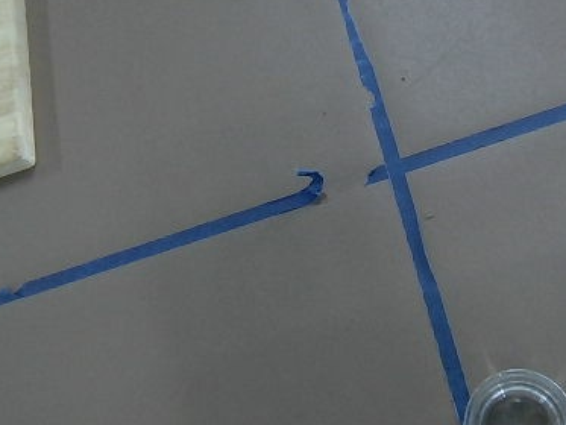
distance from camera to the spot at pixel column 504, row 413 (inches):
14
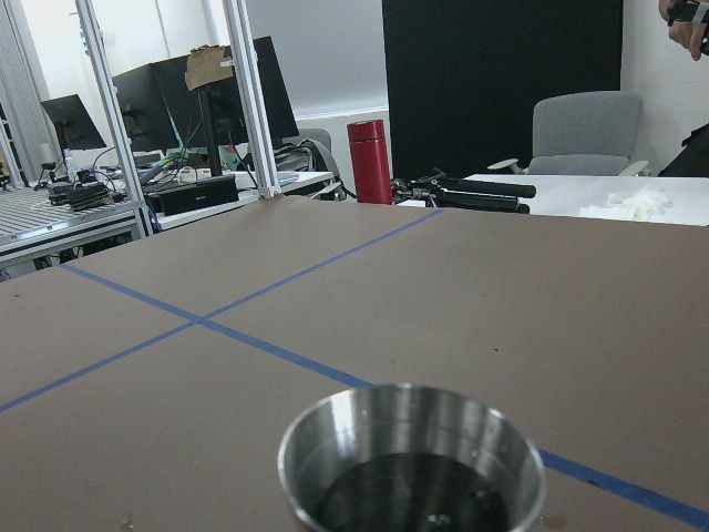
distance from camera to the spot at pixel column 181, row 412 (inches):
13
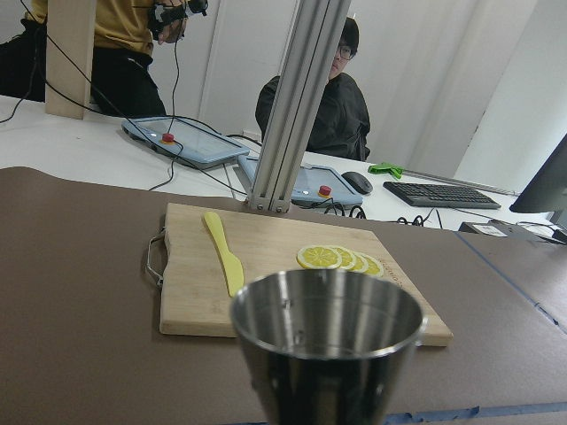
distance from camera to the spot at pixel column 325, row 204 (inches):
39
